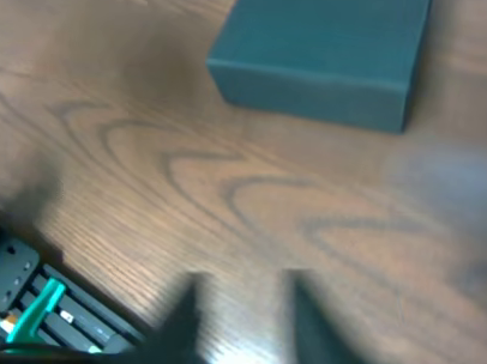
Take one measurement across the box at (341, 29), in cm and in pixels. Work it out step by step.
Actual span ≈ 20.1 cm
Opposite edges: (232, 10), (420, 44)
Apparent span = √((420 − 232)² + (44 − 10)²) = 191 px
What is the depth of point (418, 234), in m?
0.357
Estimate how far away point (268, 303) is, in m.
0.366
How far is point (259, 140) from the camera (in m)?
0.450
